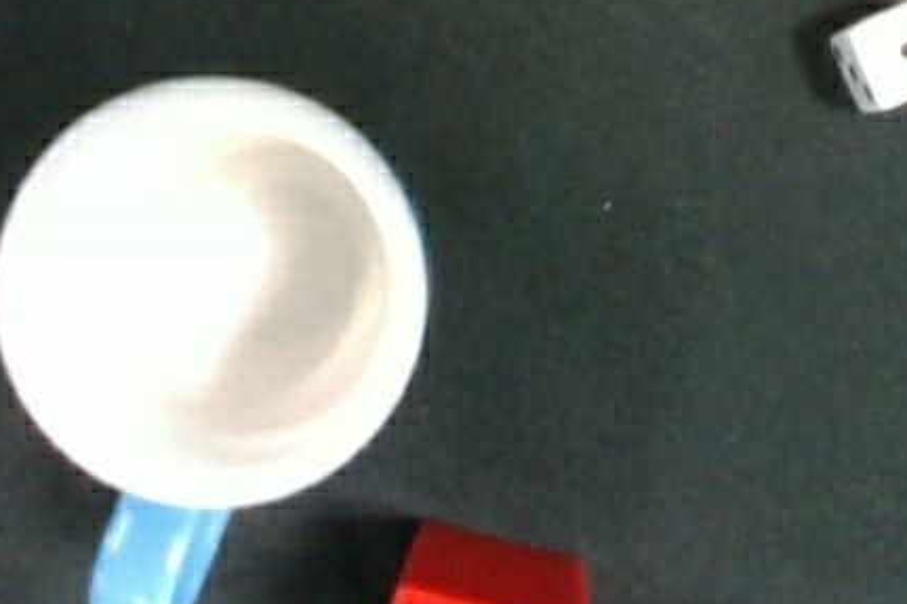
Input: What gripper opening do I need for the blue-handled white cup near 209,293? I need it in cm.
Output: That'd be about 6.1 centimetres.
Input: Kindly provide the distance between the small red block near 489,602 and the blue-handled white cup near 209,293. I need it in cm.
Output: The distance is about 7.2 centimetres.
